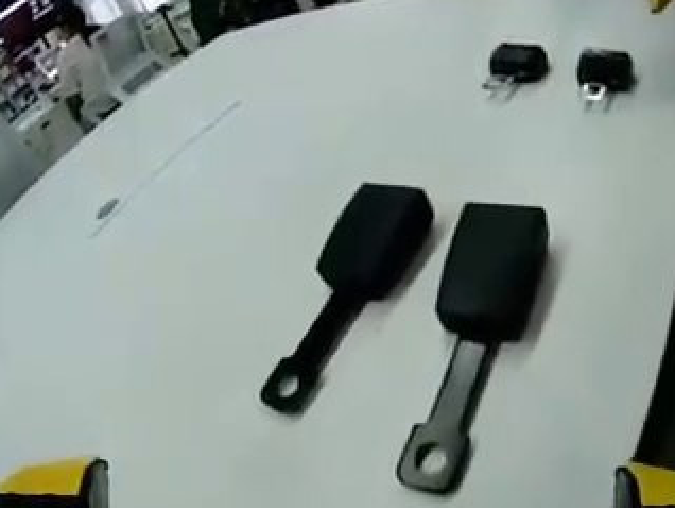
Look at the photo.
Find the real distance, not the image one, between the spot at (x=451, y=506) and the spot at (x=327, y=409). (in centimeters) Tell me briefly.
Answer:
The spot at (x=327, y=409) lies at a distance from the spot at (x=451, y=506) of about 8.6 cm.
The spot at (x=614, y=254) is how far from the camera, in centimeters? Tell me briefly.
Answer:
Seen from the camera, the spot at (x=614, y=254) lies at a depth of 22.8 cm.
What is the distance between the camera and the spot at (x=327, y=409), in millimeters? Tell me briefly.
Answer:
The spot at (x=327, y=409) lies at roughly 234 mm from the camera.
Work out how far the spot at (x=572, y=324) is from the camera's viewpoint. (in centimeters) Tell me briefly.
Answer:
In camera coordinates, the spot at (x=572, y=324) has a depth of 21.2 cm.
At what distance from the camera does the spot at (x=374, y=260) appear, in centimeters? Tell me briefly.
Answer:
The spot at (x=374, y=260) is at a depth of 26.2 cm.
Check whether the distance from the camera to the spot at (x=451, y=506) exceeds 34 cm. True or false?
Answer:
False
